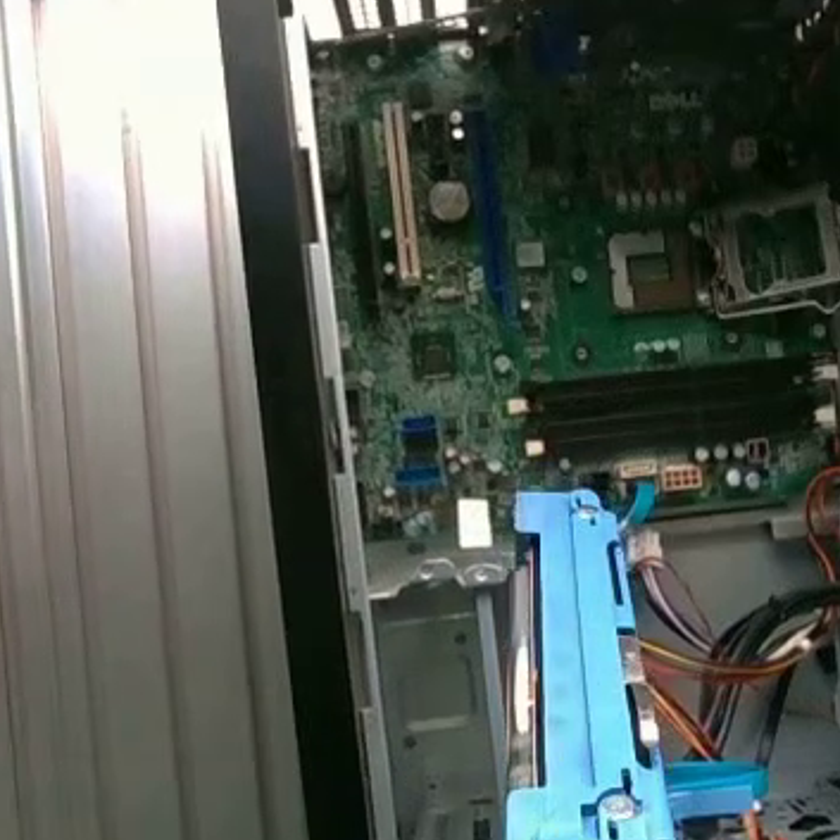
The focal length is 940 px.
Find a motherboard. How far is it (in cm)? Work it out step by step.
Position in the image: (593, 251)
Endpoints: (572, 30), (613, 499)
Apparent span = sqrt((613 - 572)^2 + (499 - 30)^2) = 471 px
True span ≈ 23.0 cm
Distance = focal length * true span / apparent span = 940 * 23.0 / 471 = 45.9 cm
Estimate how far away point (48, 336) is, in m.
0.47
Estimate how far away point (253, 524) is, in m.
0.47
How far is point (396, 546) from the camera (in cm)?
46.1
